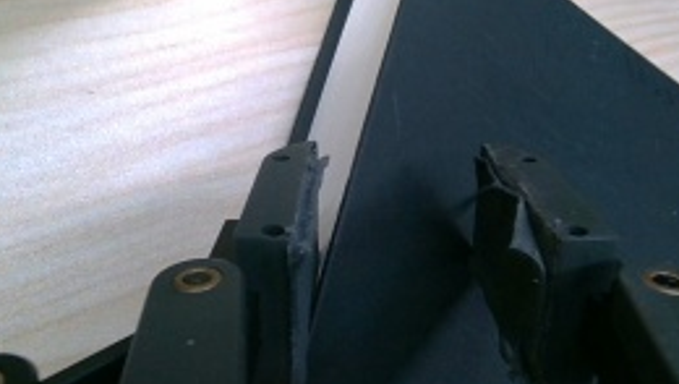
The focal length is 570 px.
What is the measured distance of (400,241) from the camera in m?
0.10

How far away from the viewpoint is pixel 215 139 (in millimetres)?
145

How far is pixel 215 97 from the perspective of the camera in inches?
5.86

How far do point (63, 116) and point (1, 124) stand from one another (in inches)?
0.49

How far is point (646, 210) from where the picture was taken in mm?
149

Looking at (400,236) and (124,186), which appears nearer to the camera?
(400,236)

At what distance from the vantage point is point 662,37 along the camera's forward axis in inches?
10.72

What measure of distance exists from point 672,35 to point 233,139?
9.62 inches

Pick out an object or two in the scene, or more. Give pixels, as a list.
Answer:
- raised cover (528, 95)

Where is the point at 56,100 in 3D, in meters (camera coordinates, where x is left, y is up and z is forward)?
(0.065, 0.021, 0.130)

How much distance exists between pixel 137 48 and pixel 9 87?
0.03m

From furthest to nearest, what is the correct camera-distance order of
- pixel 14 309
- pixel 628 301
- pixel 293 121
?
pixel 293 121 → pixel 14 309 → pixel 628 301

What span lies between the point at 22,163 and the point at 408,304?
3.47 inches

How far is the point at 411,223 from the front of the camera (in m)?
0.10

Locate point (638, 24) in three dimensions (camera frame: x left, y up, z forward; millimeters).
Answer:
(-145, 81, 266)

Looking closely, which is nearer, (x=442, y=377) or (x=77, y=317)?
(x=442, y=377)

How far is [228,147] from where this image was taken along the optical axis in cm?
14.5

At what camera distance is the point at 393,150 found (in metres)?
0.10
